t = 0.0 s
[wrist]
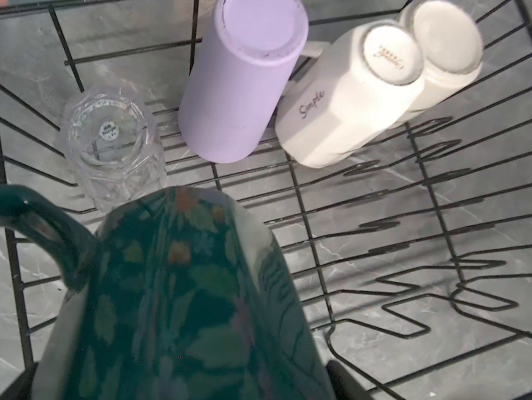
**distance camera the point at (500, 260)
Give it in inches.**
16.8

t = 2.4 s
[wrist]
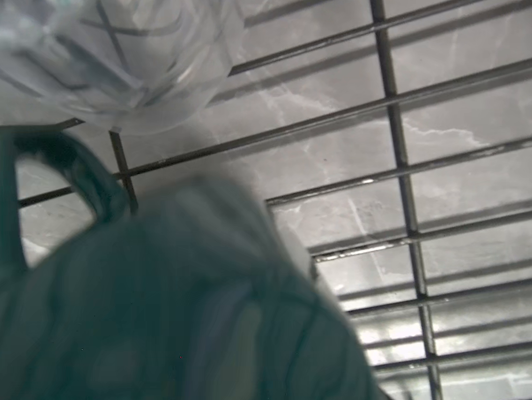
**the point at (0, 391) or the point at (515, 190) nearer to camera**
point at (0, 391)

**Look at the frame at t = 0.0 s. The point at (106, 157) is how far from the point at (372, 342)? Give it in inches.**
12.3

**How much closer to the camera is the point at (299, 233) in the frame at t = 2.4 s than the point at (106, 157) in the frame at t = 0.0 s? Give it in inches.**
1.5

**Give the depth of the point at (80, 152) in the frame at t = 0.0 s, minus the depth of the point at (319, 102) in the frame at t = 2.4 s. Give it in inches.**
1.8

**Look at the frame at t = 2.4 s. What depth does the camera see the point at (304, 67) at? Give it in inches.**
5.5

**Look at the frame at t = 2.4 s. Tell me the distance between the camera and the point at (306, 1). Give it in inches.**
5.3

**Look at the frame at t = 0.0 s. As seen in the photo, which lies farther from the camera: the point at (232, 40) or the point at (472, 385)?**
point at (472, 385)

